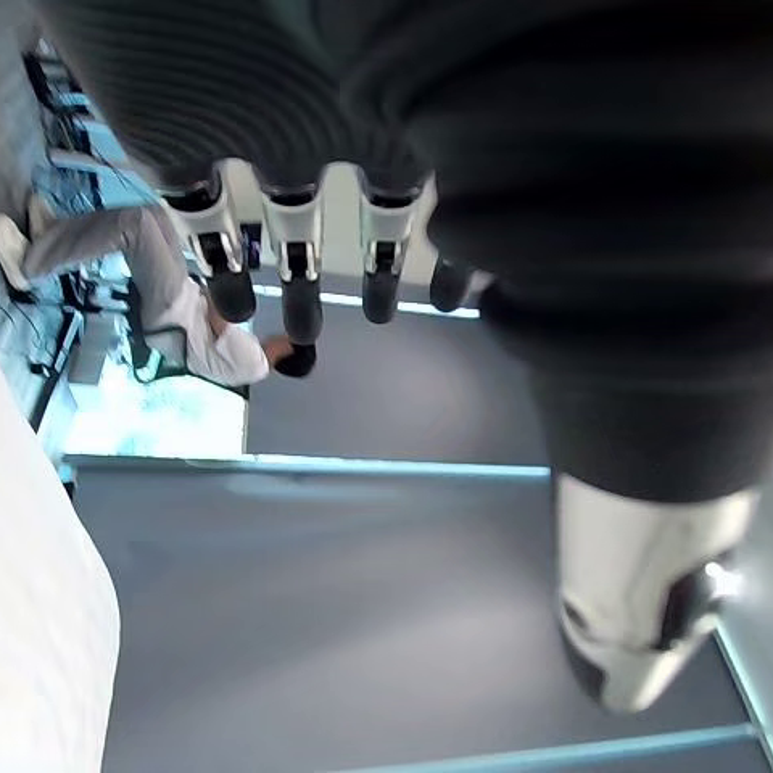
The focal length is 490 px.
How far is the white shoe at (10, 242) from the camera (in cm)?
151.5
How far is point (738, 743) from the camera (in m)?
1.664
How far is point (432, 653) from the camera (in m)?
1.507
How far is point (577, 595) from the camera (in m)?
0.086
